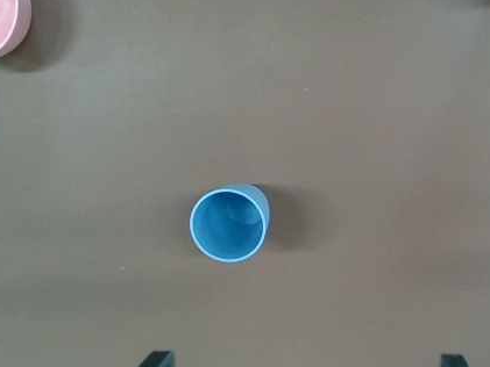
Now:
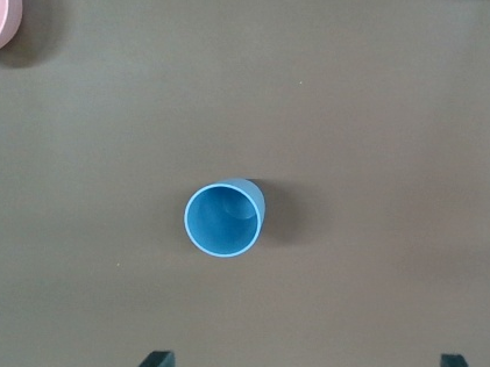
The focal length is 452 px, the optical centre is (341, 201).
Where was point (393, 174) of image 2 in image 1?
[398, 181]
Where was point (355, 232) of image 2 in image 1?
[359, 238]
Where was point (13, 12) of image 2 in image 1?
[22, 17]
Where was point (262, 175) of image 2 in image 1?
[267, 181]
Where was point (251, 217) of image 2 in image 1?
[256, 222]
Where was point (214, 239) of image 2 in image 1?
[219, 244]
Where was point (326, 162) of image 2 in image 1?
[331, 168]
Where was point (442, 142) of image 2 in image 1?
[446, 149]
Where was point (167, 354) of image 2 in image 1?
on the gripper
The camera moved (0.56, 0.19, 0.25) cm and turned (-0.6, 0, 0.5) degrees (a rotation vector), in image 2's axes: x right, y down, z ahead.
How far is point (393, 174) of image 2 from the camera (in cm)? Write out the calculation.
Same point in image 1: (398, 181)
Lens distortion: small
Corrected for the turn = (398, 181) rotated by (0.6, 0, -0.5) degrees = (398, 176)
Disparity in x = 398 - 393 = 5 px, too small to triangulate
Estimated depth ≈ 55.7 cm
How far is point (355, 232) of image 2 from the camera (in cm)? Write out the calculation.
Same point in image 1: (359, 238)
Lens distortion: small
Corrected for the turn = (359, 238) rotated by (0.6, 0, -0.5) degrees = (359, 233)
Disparity in x = 359 - 355 = 4 px, too small to triangulate
Estimated depth ≈ 57.4 cm
